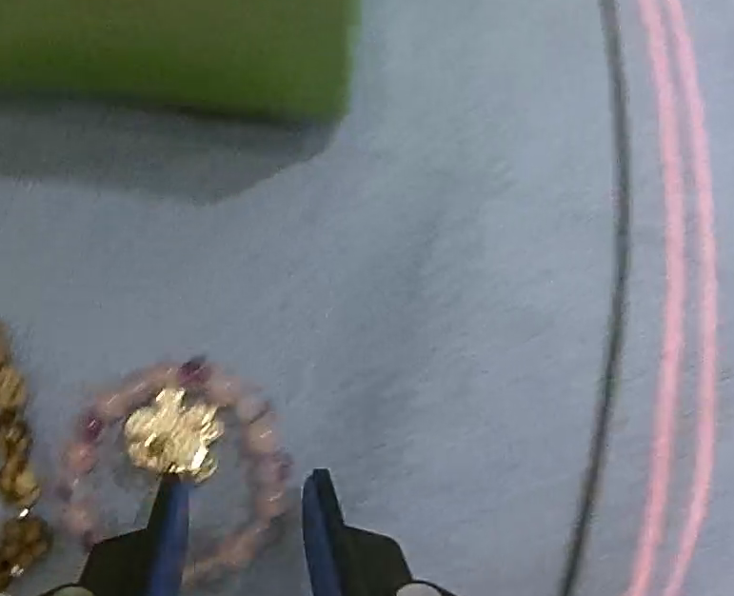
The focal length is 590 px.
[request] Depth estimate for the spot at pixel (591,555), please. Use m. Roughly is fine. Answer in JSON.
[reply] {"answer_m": 0.14}
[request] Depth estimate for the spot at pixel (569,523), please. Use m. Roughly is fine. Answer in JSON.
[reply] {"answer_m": 0.14}
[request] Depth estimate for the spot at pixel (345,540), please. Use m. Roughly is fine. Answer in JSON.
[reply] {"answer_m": 0.09}
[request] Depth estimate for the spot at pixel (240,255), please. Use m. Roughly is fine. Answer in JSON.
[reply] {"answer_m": 0.14}
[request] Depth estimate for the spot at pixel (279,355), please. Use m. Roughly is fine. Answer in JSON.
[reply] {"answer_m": 0.14}
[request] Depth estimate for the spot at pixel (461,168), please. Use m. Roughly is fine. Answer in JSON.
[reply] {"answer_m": 0.16}
